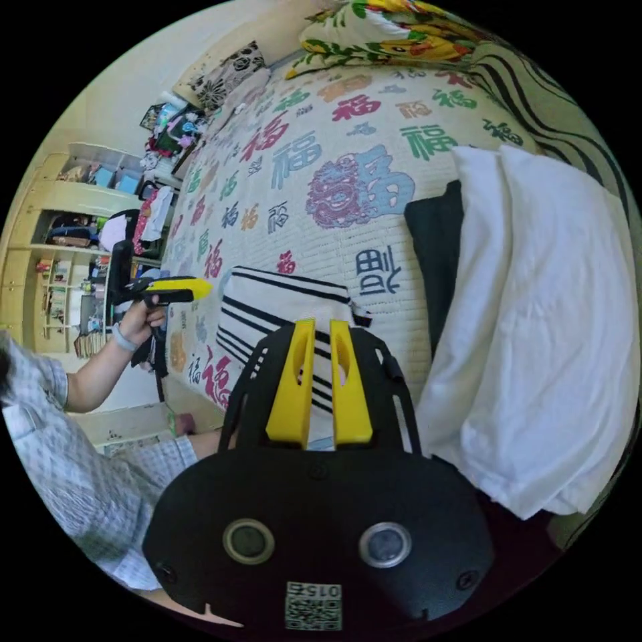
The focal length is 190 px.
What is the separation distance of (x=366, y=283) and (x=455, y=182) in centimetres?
17.2

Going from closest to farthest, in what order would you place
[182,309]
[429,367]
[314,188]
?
[429,367], [314,188], [182,309]

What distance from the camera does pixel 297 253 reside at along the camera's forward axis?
0.959ft

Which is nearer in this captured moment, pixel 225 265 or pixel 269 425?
pixel 269 425

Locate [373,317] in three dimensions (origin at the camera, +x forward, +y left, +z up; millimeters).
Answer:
(233, -65, 9)

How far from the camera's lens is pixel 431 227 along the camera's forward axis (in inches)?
6.82

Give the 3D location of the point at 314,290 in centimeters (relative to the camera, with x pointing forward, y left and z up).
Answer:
(26.2, 1.1, 4.9)

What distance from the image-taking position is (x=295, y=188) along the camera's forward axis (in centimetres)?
29.8

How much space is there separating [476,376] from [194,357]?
64.3cm

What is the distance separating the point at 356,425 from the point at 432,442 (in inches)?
5.64

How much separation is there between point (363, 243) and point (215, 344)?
40.5 centimetres

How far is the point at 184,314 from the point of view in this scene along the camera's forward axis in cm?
53.9

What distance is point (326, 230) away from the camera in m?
0.266

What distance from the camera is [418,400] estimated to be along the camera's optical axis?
20.2 cm

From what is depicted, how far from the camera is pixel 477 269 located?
0.118 meters

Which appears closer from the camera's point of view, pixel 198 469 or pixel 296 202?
pixel 198 469

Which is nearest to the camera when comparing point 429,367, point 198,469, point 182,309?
point 198,469

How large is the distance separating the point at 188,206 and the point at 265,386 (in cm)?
98.3

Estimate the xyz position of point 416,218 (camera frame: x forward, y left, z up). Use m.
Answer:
(0.182, -0.109, 0.124)

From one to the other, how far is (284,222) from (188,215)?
65.3 cm

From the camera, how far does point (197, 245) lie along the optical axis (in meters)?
0.512

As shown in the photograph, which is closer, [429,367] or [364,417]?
[364,417]

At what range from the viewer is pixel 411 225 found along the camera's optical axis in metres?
0.189
